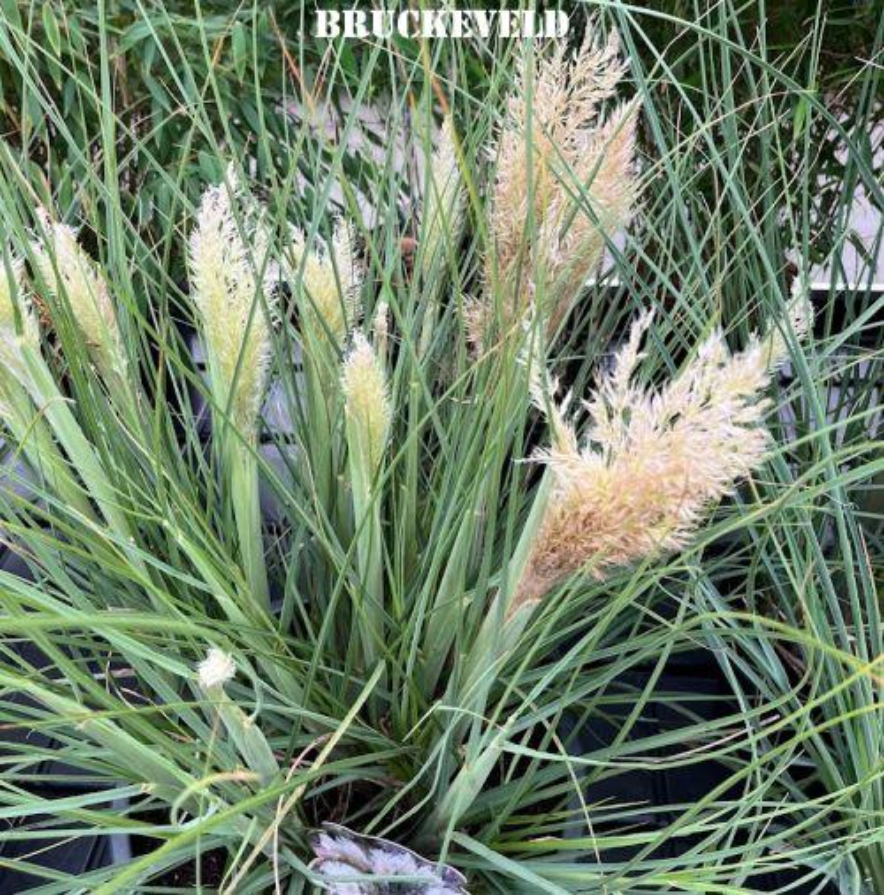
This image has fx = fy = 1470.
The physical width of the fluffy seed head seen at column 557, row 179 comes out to 9.6 centimeters.
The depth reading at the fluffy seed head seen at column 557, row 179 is 98.5 centimeters.
